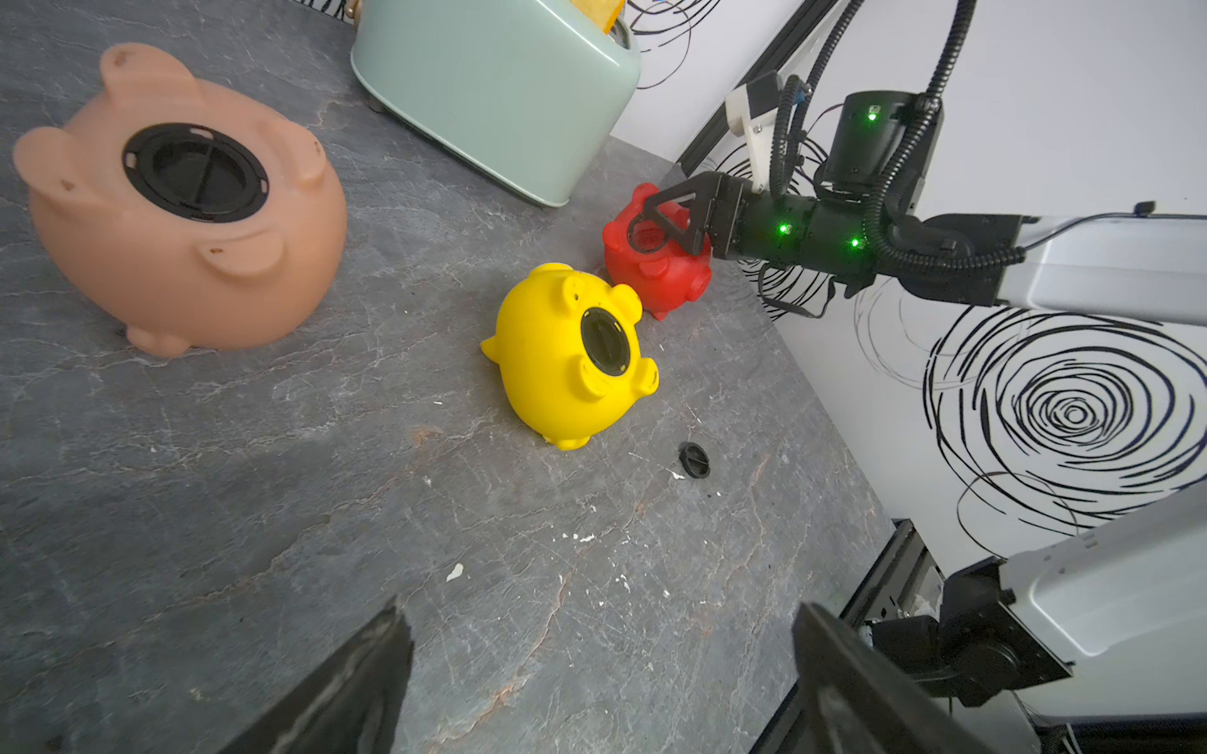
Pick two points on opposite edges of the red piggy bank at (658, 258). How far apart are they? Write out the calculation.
Physical size ≈ 11.9 cm
Edge pixels: (617, 217), (698, 298)
Size in the image = √((698 − 617)² + (298 − 217)²) = 115 px
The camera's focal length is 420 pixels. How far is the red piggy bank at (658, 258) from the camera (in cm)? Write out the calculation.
Depth = focal length × physical size / size in the image = 420 × 11.9 / 115 = 43.5 cm
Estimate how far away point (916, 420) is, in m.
0.646
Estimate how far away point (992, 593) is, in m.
0.352
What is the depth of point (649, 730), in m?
0.269
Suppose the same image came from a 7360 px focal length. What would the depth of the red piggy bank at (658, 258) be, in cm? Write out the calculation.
Depth = focal length × physical size / size in the image = 7360 × 11.9 / 115 = 761.6 cm
